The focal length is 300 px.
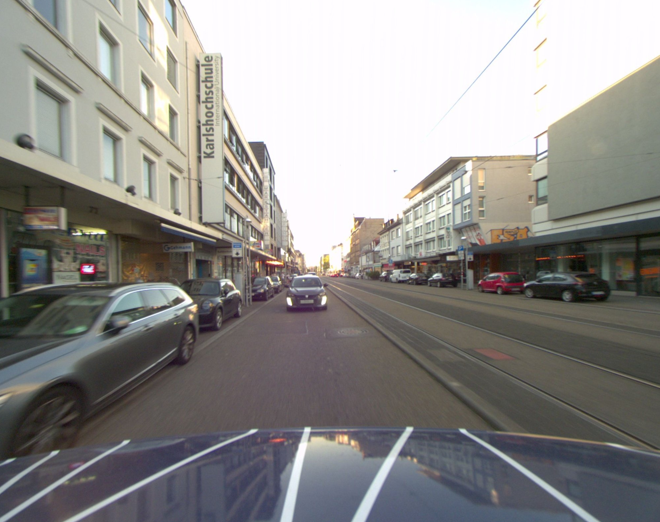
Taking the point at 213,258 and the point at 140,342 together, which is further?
the point at 213,258

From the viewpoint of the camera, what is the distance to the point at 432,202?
4328cm

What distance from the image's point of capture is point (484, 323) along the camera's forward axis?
9.21m

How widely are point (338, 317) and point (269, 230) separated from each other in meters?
33.5

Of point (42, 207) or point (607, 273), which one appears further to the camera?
point (607, 273)

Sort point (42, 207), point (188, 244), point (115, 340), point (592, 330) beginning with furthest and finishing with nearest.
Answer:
point (188, 244)
point (592, 330)
point (42, 207)
point (115, 340)

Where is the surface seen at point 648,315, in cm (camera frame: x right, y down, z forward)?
(1131, 200, 1163)

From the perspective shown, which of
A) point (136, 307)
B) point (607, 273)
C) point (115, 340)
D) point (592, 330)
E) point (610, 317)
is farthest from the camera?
point (607, 273)

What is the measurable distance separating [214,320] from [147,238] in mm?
4948

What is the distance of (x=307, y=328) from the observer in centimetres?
900

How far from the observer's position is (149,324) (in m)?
4.08

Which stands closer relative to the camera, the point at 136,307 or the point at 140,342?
the point at 140,342

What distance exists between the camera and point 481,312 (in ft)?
37.5

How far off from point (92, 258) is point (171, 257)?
4902 mm

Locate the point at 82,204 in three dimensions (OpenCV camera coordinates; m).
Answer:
(-5.89, -1.33, 6.78)

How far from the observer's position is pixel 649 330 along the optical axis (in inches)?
344

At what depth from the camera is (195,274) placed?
16.4 m

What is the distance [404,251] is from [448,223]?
1602 centimetres

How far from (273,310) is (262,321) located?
3057 millimetres

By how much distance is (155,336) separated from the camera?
13.2ft

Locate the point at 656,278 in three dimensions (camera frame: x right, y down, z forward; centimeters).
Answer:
(1579, 94, 1599)

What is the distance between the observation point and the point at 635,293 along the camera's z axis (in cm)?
1691

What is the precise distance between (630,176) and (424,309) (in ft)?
44.8
